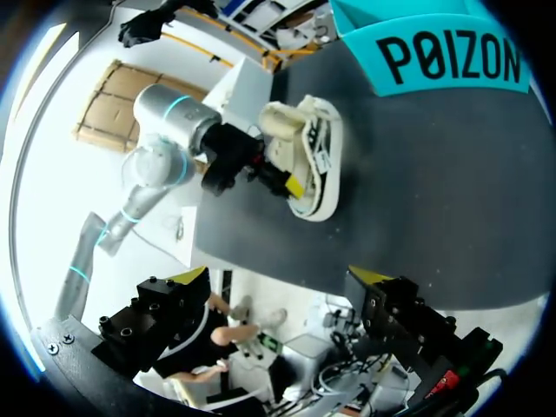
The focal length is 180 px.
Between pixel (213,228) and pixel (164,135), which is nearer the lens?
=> Pixel (164,135)
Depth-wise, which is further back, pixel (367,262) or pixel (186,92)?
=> Pixel (186,92)
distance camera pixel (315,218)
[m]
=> 0.297 meters
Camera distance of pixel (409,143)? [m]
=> 0.227 meters
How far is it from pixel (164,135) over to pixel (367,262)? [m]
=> 0.404 meters
